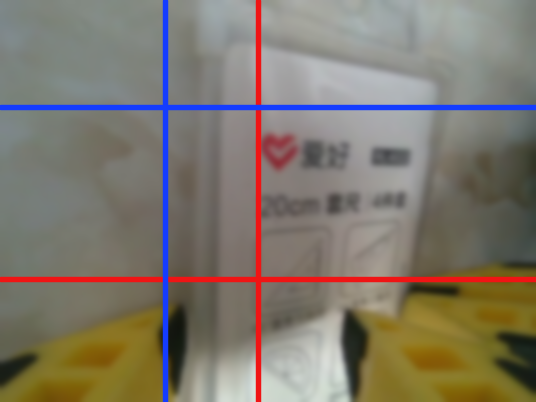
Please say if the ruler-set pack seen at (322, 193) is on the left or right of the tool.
Right.

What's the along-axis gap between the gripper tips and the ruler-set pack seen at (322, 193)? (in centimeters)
Approximately 2.3 centimeters.

